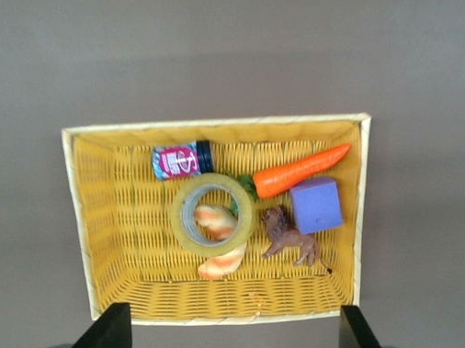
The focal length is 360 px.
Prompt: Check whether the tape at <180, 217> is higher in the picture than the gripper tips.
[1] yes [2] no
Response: [1] yes

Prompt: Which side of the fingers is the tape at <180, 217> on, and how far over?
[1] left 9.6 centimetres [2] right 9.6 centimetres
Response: [1] left 9.6 centimetres

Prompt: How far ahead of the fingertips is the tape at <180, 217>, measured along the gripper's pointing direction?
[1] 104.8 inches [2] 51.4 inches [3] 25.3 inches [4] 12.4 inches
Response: [4] 12.4 inches

